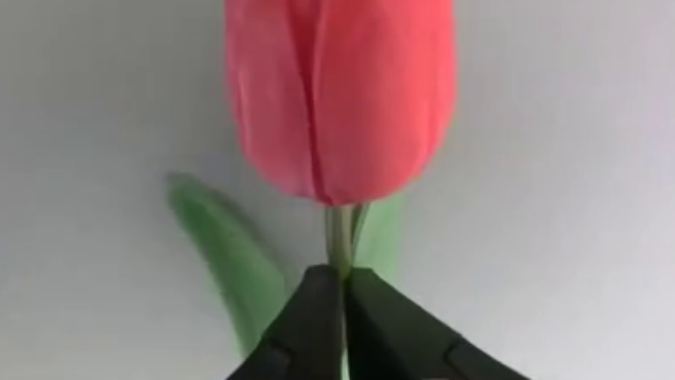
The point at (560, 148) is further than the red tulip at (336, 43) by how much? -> About 4.7 cm.
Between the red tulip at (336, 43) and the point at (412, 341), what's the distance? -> About 4.4 cm.
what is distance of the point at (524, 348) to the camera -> About 15.5 cm.
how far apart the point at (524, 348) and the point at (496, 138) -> About 6.3 cm.
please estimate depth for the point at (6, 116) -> About 10.1 cm.
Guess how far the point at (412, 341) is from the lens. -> About 7.4 cm.
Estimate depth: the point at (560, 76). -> About 12.4 cm.
